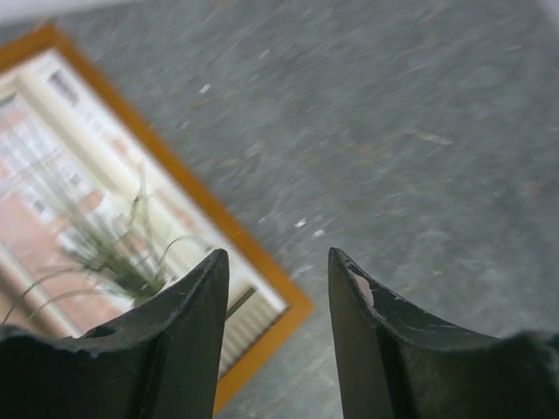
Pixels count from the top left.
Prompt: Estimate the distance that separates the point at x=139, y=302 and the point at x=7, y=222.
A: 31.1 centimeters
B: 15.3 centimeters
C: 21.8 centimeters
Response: B

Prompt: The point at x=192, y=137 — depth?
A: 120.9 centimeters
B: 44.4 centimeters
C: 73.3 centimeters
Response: B

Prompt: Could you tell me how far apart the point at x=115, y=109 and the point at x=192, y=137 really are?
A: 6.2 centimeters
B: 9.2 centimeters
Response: B

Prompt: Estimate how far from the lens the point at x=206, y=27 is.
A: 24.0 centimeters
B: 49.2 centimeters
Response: B

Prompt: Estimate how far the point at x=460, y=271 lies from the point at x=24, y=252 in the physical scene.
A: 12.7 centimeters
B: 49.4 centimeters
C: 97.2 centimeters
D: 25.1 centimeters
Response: B

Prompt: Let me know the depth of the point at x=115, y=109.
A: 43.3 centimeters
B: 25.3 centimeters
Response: A

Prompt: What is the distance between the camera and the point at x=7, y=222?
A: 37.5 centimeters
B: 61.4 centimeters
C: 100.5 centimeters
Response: A

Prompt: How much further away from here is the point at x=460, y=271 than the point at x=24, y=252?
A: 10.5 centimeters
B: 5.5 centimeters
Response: A

